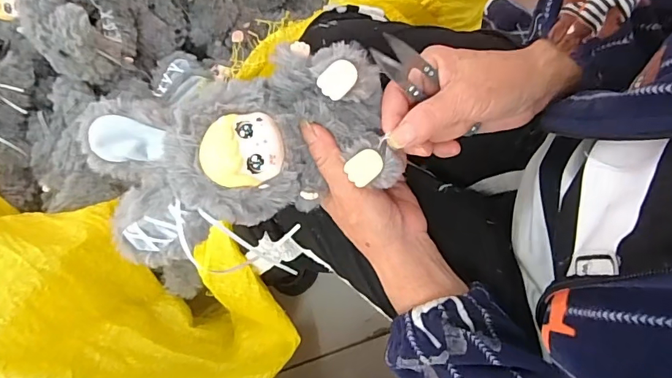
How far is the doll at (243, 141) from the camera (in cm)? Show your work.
Edges: (93, 170), (378, 67)
Actual size ≈ 22.5 cm
Size in pixels = sqrt((378 - 93)^2 + (170 - 67)^2) = 303 px
Focal length ≈ 450 px
Distance from the camera = focal length * actual size / size in pixels = 450 * 22.5 / 303 = 33.4 cm
